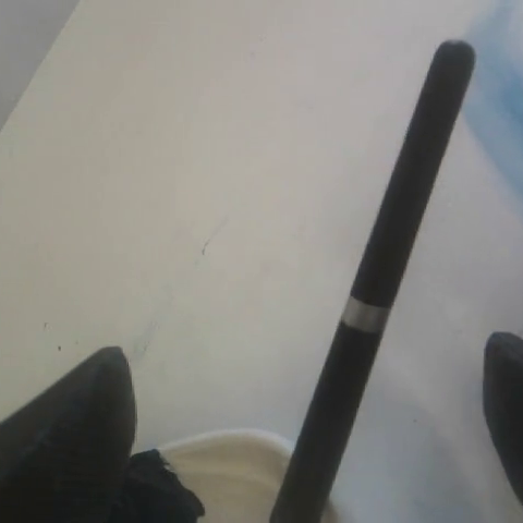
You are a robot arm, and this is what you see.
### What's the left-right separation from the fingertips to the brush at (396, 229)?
19mm to the right

